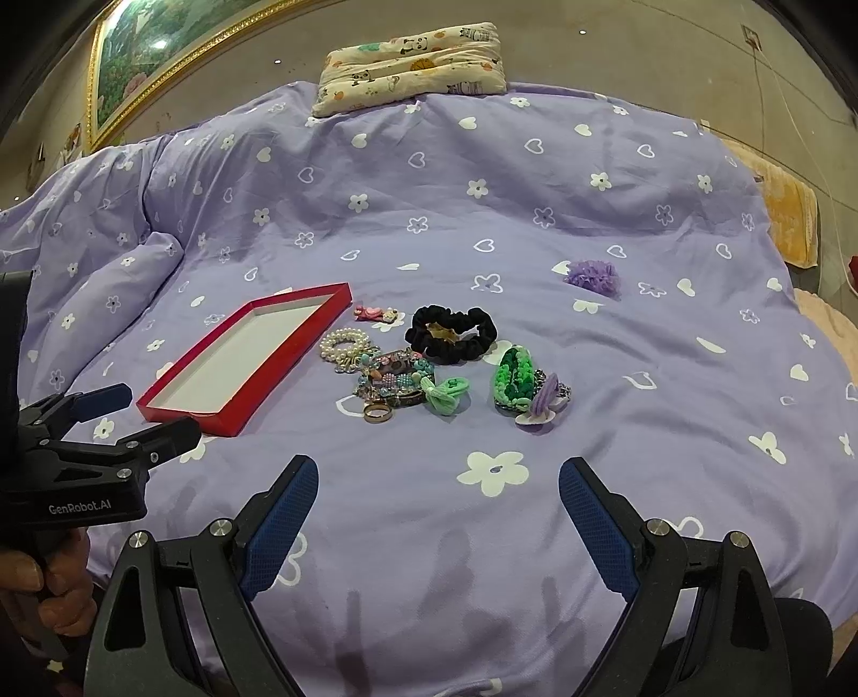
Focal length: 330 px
What's the end-to-end length of the black scrunchie at <469, 349>?

approx. 9.0 cm

I'd like to know which is nearer the camera: the black scrunchie at <469, 349> or the purple pompom at <597, 276>.

the black scrunchie

